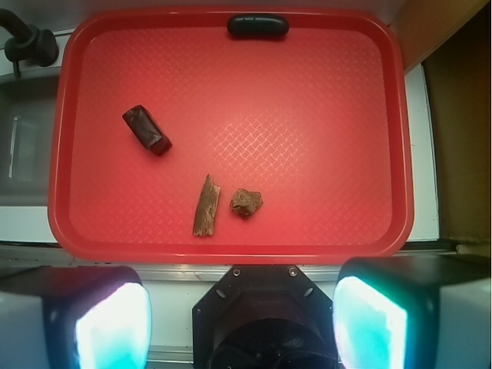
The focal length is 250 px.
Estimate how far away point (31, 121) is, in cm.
32.6
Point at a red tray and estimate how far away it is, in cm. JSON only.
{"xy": [392, 154], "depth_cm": 30.3}
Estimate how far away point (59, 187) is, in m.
0.291
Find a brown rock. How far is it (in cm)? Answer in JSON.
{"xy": [246, 201], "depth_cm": 28.8}
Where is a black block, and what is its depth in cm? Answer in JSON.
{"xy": [147, 129], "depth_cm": 27.9}
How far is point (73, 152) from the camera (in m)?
0.303
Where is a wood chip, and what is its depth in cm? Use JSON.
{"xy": [206, 206], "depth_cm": 29.4}
